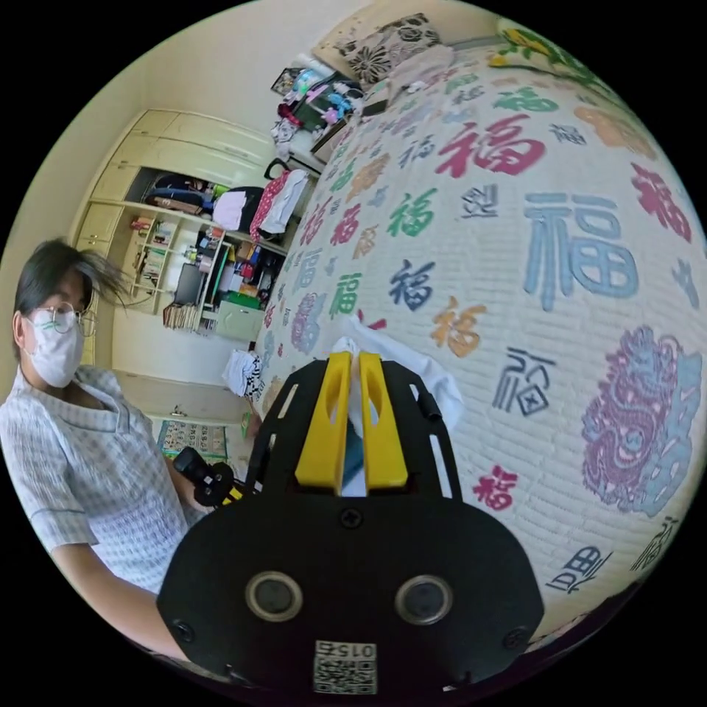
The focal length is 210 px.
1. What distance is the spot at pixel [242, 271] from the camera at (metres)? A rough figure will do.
2.2 m
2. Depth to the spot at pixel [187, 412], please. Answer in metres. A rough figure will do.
1.8 m
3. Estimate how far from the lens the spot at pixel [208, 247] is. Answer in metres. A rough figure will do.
1.8 m
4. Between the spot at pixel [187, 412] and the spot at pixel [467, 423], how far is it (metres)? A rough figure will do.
2.6 m
